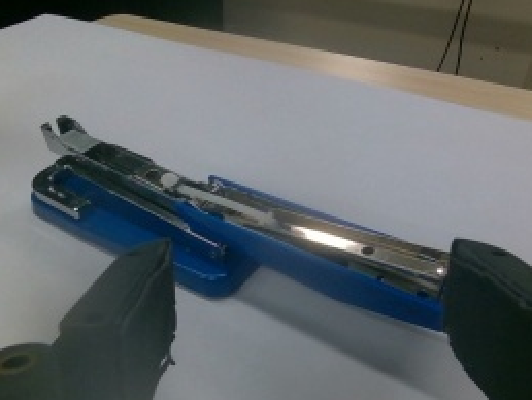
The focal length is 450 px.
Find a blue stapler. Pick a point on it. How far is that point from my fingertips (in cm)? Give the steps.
Where the fingertips would meet: pixel (304, 266), depth ≈ 11.2 cm
Blue stapler: pixel (120, 201), depth ≈ 20.8 cm
Ahead = object depth − fingertip depth = 20.8 − 11.2 = 9.6 cm
Right of the fingertips ≈ -7.8 cm
Down from the fingertips ≈ -2.5 cm
Distance = √(ahead² + right² + down²) = √(9.6² + (-7.8)² + (-2.5)²) = 12.6 cm
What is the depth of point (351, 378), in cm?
15.7
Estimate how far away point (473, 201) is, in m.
0.227
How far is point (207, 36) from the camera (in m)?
0.509
